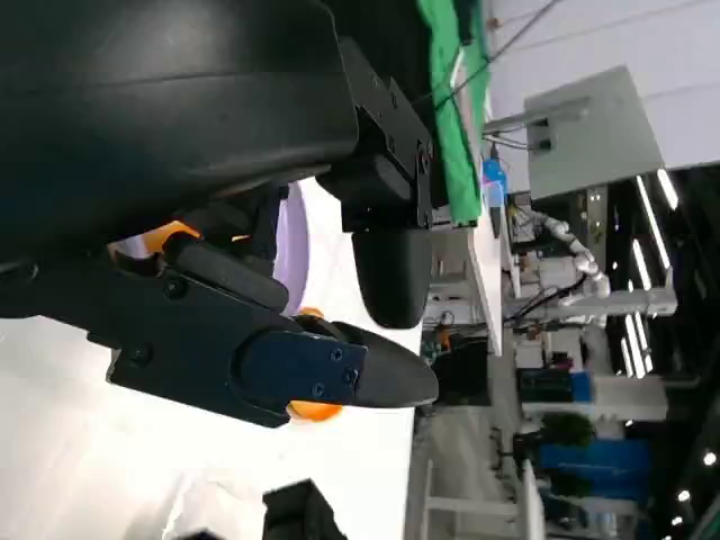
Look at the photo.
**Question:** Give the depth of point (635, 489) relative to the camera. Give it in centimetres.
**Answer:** It's about 417.6 cm away.

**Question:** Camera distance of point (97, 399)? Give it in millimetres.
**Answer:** Close to 237 mm.

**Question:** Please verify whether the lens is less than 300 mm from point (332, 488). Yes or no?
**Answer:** no

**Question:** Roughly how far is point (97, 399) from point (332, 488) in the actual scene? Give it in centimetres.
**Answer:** Close to 29.4 cm.

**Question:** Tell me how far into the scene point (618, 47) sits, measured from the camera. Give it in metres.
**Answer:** Close to 1.844 m.

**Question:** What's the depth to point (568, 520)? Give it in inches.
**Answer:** 161.0 in or so.

